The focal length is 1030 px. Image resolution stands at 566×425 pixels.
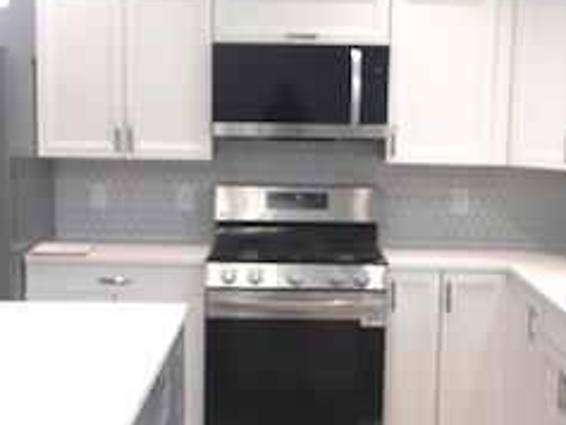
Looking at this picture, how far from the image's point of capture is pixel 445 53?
440 centimetres

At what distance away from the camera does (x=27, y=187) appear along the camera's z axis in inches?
173

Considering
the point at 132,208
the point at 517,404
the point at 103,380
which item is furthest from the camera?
the point at 132,208

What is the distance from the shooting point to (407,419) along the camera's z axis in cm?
434

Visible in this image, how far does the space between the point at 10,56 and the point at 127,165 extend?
0.88 m

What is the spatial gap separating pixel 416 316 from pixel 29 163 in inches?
69.7

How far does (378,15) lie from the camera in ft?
14.3

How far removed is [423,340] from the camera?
14.1ft

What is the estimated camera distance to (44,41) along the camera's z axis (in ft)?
14.5

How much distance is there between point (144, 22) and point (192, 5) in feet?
0.70

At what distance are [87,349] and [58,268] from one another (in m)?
1.71

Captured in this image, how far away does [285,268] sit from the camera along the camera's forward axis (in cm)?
419

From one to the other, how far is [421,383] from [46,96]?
2.01 meters

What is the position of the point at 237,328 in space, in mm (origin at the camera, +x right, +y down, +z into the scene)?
(-186, 477, 4199)

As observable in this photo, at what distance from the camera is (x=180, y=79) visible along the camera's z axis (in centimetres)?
442

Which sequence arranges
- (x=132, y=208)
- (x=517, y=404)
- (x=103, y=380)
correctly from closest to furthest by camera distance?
(x=103, y=380), (x=517, y=404), (x=132, y=208)

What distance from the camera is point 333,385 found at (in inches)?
167

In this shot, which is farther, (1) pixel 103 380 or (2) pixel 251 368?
(2) pixel 251 368

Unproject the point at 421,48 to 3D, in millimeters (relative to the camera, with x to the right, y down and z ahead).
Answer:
(591, -695, 4396)

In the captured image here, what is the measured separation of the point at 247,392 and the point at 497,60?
1765mm

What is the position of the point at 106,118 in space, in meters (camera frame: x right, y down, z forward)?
(-0.76, -0.40, 4.45)
